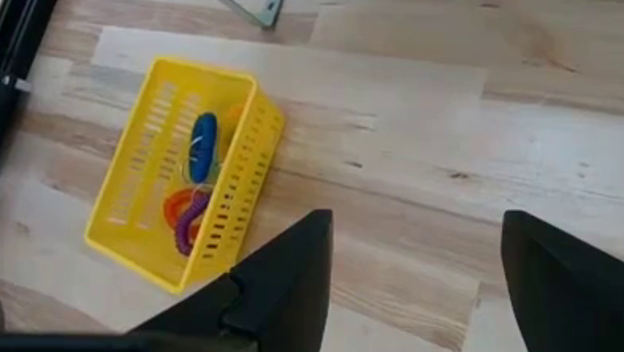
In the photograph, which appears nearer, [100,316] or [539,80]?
[539,80]

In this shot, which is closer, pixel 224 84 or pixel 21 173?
pixel 224 84

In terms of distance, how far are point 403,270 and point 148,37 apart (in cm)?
35.1

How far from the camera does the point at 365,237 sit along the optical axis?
351 mm

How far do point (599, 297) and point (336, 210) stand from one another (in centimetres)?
30.2

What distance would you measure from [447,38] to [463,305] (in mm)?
178

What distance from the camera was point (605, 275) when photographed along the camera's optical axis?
0.071m

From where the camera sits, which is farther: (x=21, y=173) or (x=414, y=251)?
(x=21, y=173)

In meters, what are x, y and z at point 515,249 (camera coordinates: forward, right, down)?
(0.095, 0.038, 0.014)

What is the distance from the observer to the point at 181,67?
0.405m

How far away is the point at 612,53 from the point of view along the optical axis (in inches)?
11.28

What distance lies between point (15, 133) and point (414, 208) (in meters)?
0.481

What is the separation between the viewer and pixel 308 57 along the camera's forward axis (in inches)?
16.08

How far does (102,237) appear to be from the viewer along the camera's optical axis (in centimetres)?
41.4

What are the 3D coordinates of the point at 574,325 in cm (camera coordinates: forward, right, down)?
(7.3, 3.9, 2.2)

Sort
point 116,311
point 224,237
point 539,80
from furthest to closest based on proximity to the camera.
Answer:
point 116,311 → point 224,237 → point 539,80

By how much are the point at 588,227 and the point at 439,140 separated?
10.6cm

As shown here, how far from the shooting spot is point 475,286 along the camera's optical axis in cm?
30.5

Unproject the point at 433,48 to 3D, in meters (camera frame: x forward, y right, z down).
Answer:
(0.351, 0.085, -0.090)

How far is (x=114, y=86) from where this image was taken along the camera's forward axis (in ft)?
1.741

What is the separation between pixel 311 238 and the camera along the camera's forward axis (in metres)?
0.089

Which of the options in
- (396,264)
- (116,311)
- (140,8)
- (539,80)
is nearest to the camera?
(539,80)

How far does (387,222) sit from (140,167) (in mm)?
207
